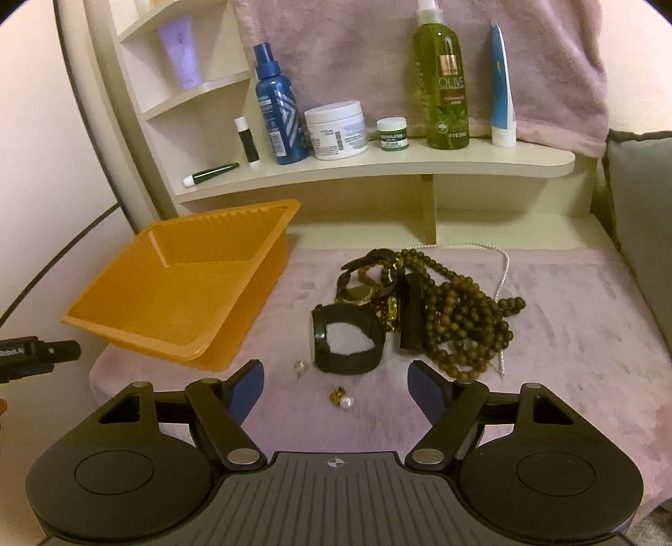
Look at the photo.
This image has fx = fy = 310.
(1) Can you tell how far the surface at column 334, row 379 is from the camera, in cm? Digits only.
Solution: 23.8
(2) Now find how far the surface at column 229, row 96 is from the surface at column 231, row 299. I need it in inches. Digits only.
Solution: 12.8
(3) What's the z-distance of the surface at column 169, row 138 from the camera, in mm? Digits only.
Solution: 370
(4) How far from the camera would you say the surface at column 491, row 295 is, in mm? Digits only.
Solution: 265
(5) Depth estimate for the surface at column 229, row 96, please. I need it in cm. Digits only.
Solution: 37.3
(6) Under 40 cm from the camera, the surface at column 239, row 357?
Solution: yes
